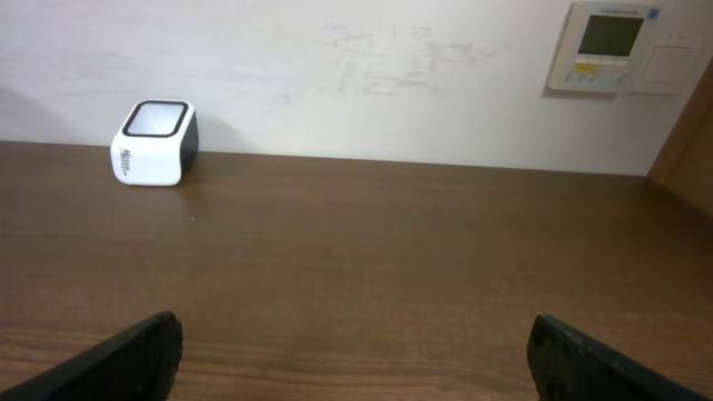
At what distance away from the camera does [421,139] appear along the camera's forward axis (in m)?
0.632

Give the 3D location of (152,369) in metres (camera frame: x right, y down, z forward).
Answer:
(-0.046, 0.039, 0.082)

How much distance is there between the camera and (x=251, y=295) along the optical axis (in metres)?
0.336

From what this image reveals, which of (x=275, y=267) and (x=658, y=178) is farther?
(x=658, y=178)

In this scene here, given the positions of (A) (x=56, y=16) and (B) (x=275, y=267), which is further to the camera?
(A) (x=56, y=16)

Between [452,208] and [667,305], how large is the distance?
0.249 metres

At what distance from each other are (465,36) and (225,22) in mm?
364

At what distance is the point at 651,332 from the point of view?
1.081 ft

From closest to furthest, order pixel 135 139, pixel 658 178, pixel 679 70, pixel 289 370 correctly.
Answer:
pixel 289 370, pixel 135 139, pixel 679 70, pixel 658 178

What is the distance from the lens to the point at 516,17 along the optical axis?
544 mm

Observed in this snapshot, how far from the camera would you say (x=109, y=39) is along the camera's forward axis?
1.779 ft

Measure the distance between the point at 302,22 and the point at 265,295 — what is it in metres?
0.408

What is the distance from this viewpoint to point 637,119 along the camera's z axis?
625 millimetres

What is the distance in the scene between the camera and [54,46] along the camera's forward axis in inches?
21.45

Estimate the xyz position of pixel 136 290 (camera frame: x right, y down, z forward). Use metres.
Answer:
(-0.200, 0.084, 0.331)

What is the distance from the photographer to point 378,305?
0.335 meters

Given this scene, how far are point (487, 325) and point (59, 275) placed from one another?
0.403 meters

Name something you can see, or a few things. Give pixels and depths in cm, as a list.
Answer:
- pale wall [333, 90]: 58.8 cm
- wall panel [616, 45]: 56.6 cm
